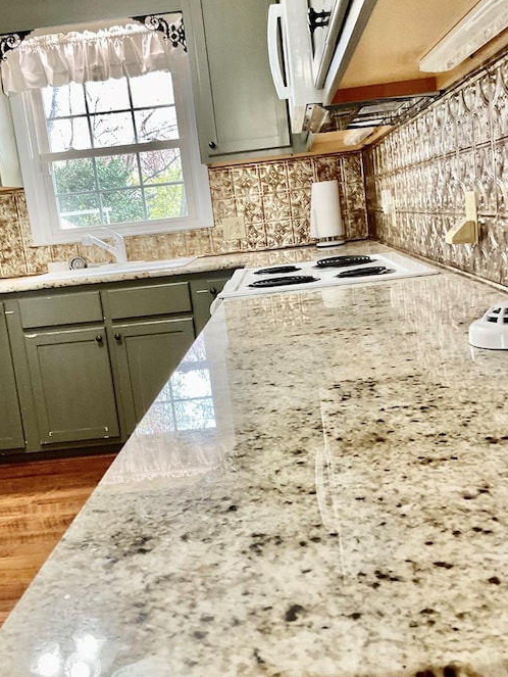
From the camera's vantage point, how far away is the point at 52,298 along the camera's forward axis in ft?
10.3

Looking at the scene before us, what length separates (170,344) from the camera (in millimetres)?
3144

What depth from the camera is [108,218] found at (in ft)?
12.1

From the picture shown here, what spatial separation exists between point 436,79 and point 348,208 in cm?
189

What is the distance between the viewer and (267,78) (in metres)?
3.11

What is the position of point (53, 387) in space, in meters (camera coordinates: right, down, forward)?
(-0.95, 0.23, 3.24)

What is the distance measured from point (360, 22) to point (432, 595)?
2.35 feet

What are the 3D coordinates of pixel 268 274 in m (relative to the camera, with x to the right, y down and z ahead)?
(0.05, -0.23, 2.39)

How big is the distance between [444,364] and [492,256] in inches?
23.4

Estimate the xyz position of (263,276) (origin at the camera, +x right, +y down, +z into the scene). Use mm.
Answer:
(33, -214, 2325)

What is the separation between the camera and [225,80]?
313 centimetres

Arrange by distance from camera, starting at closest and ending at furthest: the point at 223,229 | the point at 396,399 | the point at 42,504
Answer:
1. the point at 396,399
2. the point at 42,504
3. the point at 223,229

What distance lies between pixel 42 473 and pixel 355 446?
285cm

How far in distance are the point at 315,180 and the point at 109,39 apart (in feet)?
4.12

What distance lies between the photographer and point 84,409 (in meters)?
3.26

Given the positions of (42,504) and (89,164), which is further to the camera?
(89,164)

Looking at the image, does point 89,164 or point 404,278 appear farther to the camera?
point 89,164

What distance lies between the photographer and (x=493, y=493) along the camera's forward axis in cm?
54

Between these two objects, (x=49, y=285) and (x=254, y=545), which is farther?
(x=49, y=285)

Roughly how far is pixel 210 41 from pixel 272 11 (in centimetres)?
133

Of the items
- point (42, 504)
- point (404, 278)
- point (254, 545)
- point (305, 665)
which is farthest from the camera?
point (42, 504)

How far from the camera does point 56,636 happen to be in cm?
42

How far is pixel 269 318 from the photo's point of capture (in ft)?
4.89
